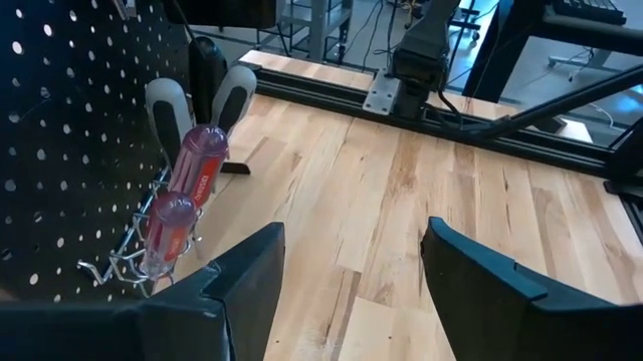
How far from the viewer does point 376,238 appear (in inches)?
16.68

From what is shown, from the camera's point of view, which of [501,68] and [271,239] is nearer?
[271,239]

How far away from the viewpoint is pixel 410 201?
47.6 cm

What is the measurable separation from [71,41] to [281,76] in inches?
19.75

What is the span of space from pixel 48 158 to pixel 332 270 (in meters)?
0.285

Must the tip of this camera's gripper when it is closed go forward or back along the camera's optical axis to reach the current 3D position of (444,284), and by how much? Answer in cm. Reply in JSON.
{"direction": "back", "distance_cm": 2.0}

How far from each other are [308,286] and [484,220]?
0.270 m

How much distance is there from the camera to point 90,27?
0.222 m

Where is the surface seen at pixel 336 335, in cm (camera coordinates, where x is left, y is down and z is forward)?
(-1.2, 15.6, 33.2)

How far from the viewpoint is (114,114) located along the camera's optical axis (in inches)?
9.83

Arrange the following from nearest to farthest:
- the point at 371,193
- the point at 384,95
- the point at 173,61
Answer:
the point at 173,61 < the point at 371,193 < the point at 384,95

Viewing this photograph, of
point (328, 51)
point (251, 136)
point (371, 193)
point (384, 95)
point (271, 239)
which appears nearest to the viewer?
point (271, 239)

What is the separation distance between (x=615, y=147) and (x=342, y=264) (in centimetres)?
51.8

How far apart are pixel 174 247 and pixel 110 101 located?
0.137 m

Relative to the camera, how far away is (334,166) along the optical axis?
1.694 ft

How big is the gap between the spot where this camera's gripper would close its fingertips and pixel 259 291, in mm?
41

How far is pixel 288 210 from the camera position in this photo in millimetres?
446

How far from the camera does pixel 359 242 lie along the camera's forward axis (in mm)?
417

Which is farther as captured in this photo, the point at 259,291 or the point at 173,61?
the point at 173,61

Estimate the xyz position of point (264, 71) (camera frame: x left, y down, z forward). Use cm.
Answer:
(12.6, -24.0, 69.4)

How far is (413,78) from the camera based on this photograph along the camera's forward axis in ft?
1.810

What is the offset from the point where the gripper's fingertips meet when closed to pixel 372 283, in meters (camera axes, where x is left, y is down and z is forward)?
(-0.046, 0.097, 0.267)

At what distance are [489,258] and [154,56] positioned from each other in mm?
328

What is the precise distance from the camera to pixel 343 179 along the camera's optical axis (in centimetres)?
49.7

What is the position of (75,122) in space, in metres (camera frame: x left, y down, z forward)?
(0.163, -0.040, 0.212)

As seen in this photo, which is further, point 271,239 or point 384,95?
point 384,95

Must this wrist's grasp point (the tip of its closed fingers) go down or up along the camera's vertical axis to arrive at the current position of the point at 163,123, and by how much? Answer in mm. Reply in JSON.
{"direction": "up", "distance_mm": 64}
